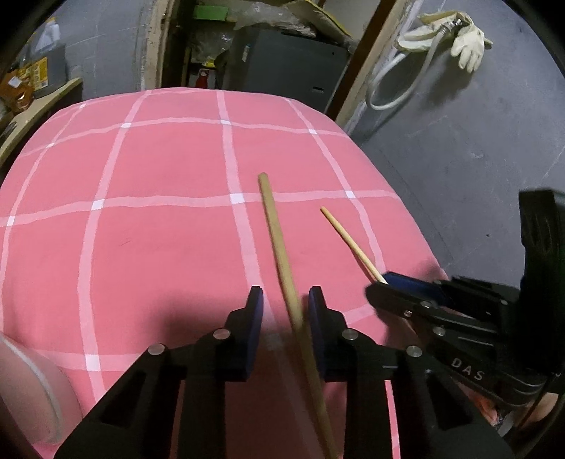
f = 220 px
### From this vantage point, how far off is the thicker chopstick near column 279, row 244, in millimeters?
About 142 mm.

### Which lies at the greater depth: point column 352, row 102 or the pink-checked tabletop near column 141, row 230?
Farther: point column 352, row 102

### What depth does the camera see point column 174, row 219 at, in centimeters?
Its depth is about 12.9 cm.

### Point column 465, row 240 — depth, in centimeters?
I'd estimate 47.3 cm.

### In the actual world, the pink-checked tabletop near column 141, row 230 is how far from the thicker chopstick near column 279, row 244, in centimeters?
About 9.1 cm apart.

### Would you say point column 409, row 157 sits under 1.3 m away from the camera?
yes

